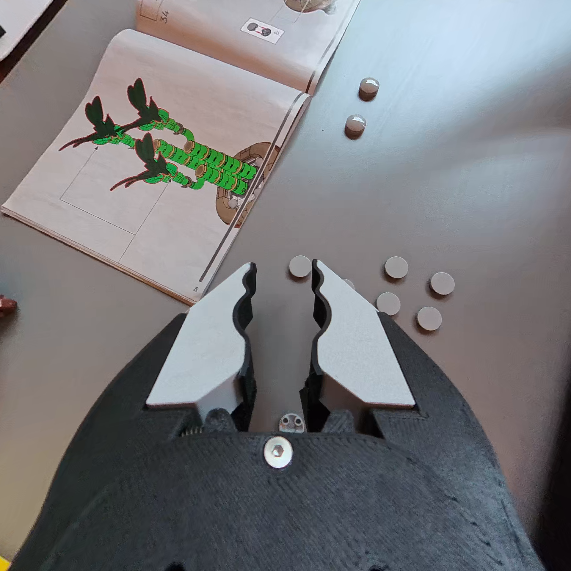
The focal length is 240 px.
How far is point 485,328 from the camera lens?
16.1 cm

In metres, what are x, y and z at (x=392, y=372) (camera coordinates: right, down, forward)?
(0.031, 0.026, 0.071)

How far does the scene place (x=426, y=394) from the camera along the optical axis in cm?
6.5

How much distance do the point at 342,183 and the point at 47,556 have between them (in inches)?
8.22

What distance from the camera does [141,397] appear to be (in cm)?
6.5

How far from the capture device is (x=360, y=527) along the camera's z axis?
1.60 inches

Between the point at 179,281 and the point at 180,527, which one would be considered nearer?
the point at 180,527

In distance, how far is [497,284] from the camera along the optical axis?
167mm

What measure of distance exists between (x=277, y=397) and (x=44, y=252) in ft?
0.669

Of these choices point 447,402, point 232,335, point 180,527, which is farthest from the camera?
point 232,335

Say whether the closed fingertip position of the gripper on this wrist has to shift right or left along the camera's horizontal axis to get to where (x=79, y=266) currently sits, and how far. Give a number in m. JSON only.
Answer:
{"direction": "left", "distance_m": 0.153}

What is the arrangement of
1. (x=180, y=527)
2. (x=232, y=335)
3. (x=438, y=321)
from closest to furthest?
1. (x=180, y=527)
2. (x=232, y=335)
3. (x=438, y=321)

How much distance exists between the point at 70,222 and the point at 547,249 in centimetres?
35.1

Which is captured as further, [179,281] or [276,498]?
[179,281]

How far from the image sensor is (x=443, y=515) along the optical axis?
0.137 feet

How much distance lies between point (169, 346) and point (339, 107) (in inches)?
8.75

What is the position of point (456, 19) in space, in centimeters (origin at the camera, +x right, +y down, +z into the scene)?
(15.1, -23.5, 21.2)

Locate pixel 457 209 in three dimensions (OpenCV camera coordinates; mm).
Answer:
(128, -56, 178)

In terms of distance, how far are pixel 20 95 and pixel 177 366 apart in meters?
0.306

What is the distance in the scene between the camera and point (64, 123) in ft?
0.663

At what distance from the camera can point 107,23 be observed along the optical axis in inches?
8.76

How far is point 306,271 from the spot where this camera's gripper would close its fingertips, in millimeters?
24

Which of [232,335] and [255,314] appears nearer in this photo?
[232,335]

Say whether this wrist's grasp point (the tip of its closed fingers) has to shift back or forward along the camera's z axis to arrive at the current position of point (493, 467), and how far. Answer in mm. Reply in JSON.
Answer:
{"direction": "back", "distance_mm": 102}

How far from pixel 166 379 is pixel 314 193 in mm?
161

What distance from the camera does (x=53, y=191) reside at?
0.189m

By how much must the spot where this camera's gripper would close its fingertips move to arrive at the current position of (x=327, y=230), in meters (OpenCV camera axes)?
(0.032, -0.026, 0.025)
